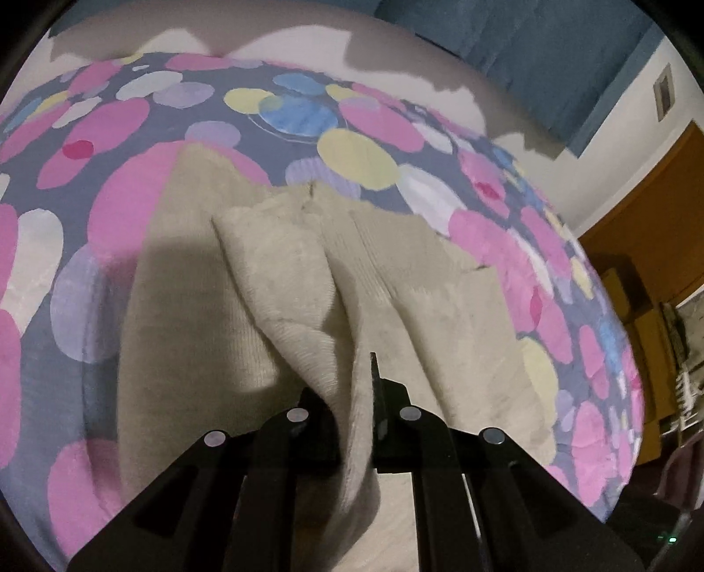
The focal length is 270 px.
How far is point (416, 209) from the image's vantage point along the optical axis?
275 mm

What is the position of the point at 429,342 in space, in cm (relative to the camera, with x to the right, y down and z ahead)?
(5.2, 3.2, 17.9)

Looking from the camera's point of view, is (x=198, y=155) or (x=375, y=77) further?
(x=375, y=77)

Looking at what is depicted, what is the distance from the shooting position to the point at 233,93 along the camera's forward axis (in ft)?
0.860

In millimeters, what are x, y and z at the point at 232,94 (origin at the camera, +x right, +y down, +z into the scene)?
(-160, -265, 260)

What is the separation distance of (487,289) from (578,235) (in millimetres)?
2256

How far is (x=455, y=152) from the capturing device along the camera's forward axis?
42.5 cm

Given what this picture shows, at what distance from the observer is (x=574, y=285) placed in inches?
15.83

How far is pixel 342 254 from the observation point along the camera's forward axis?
0.190 m

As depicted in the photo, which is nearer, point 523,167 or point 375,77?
point 375,77

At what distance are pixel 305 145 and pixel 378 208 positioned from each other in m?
0.114

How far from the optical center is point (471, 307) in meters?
0.224

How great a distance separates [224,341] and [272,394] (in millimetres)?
39

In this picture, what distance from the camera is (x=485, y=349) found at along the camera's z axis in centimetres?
20.8

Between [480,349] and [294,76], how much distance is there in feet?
1.665

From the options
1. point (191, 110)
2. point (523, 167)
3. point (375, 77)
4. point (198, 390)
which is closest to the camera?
point (198, 390)

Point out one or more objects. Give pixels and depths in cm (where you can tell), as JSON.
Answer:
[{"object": "wooden door", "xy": [650, 198]}, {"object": "beige knitted garment", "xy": [408, 290], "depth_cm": 19.9}, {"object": "pale headboard", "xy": [273, 26]}]

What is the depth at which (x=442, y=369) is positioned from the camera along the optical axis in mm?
172
